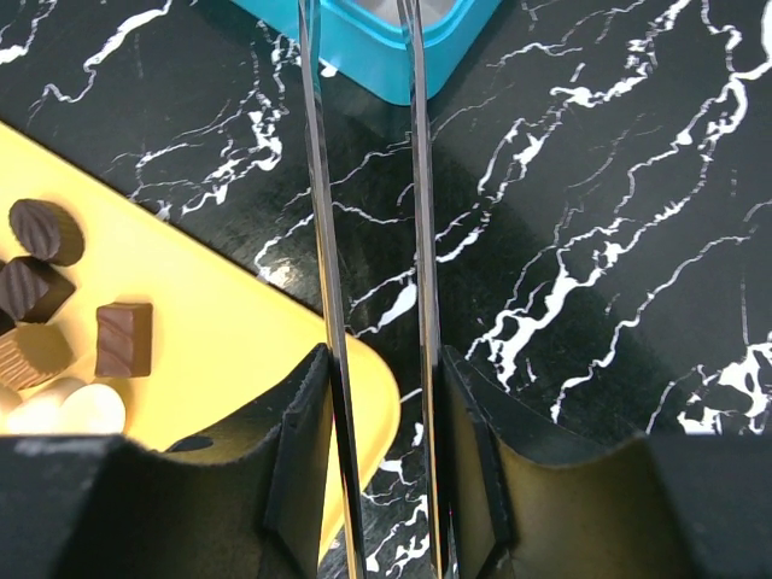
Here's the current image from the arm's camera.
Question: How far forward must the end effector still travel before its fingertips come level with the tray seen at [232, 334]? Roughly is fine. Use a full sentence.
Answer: Only counting the approach direction, the tray seen at [232, 334] is forward of the fingertip plane by 5 centimeters.

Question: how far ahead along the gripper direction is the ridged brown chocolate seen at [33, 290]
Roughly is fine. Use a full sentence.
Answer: Along where the gripper points, the separation between its tips and the ridged brown chocolate seen at [33, 290] is 6 centimeters.

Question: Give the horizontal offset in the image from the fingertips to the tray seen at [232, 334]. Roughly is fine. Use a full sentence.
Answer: The off-center distance of the tray seen at [232, 334] from the gripper centerline is 8 centimeters left.

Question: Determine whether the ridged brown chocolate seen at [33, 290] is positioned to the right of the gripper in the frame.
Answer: no

